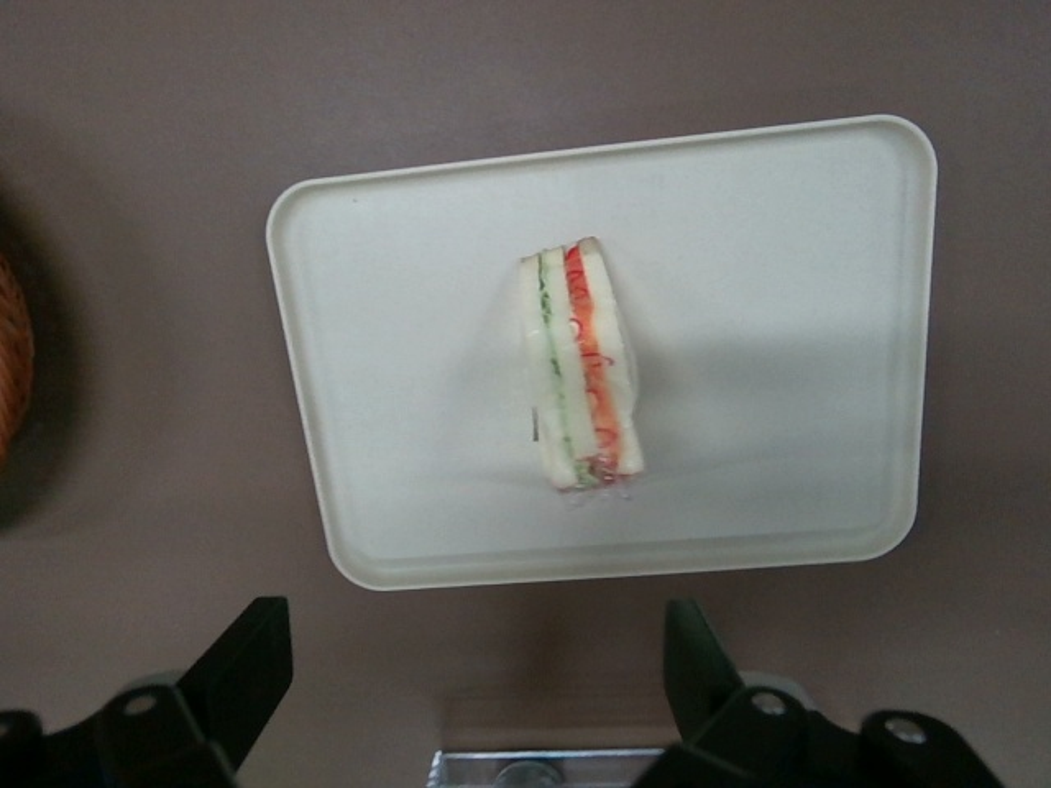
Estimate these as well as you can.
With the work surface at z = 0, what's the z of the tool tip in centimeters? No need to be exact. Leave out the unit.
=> 24
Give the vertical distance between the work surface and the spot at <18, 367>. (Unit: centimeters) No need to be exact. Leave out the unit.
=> 4
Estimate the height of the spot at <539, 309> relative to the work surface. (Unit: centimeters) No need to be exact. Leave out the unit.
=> 3
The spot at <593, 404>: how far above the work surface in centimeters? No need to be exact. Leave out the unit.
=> 8
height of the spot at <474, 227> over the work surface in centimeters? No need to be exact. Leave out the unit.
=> 0
